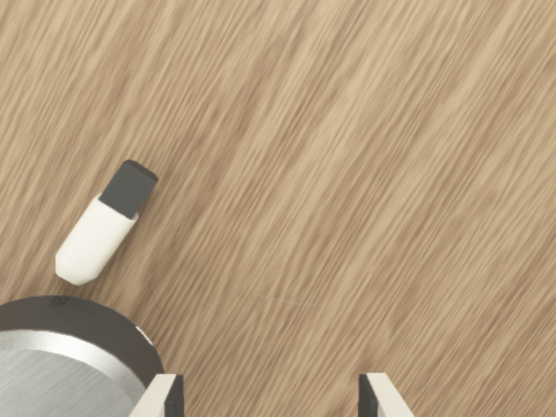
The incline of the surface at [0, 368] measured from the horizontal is 0°.
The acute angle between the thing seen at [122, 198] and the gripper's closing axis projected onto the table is 54°.
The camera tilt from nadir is 16°.
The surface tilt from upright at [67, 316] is 0°.
